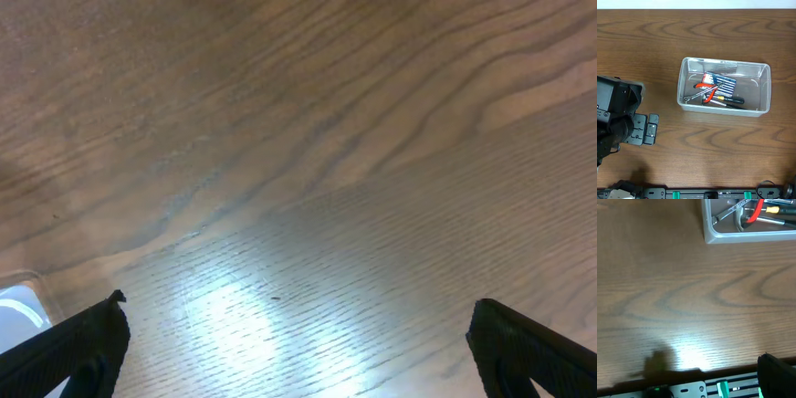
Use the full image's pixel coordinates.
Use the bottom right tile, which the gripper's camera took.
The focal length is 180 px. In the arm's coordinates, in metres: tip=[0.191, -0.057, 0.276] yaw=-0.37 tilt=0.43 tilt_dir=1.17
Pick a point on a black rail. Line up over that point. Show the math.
Black rail: at (742, 384)
Going straight down, the gripper lands at: (667, 310)
Offset right in the image ≈ 0.155 m
Offset up in the image ≈ -0.147 m
Image right, in the arm's axes = (cos(yaw), sin(yaw)) = (cos(-0.37), sin(-0.37)) = (0.932, -0.362)
Image up, in the arm's axes = (-sin(yaw), cos(yaw)) = (0.362, 0.932)
Move = offset right × image right + offset up × image up = 0.155 × (0.932, -0.362) + (-0.147) × (0.362, 0.932) = (0.091, -0.193) m
Goal = tip + move = (0.191, -0.057) + (0.091, -0.193) = (0.282, -0.250) m
Length of the move = √(0.091² + (-0.193)²) = 0.213 m
Lined up before moving (within 0.02 m)? 0.213 ≥ 0.02, so no
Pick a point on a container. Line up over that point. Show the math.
Container: at (769, 236)
Going straight down, the gripper lands at: (667, 310)
Offset right in the image ≈ 0.179 m
Offset up in the image ≈ 0.139 m
Image right, in the arm's axes = (cos(yaw), sin(yaw)) = (cos(-0.37), sin(-0.37)) = (0.932, -0.362)
Image up, in the arm's axes = (-sin(yaw), cos(yaw)) = (0.362, 0.932)
Move = offset right × image right + offset up × image up = 0.179 × (0.932, -0.362) + 0.139 × (0.362, 0.932) = (0.217, 0.065) m
Goal = tip + move = (0.191, -0.057) + (0.217, 0.065) = (0.408, 0.008) m
Length of the move = √(0.217² + 0.065²) = 0.227 m
Lined up before moving (within 0.02 m)? 0.227 ≥ 0.02, so no
